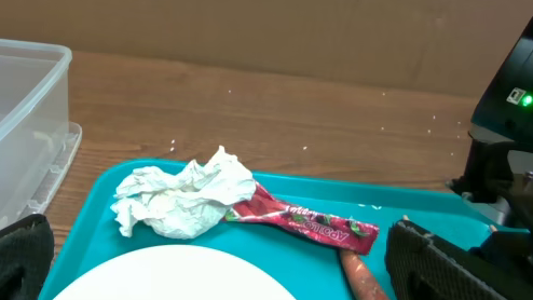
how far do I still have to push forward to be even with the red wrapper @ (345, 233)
Still 5.5 inches.

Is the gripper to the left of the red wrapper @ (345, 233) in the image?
yes

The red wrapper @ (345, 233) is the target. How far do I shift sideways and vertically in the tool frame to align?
The gripper should go 4.0 inches right and 5.6 inches down.

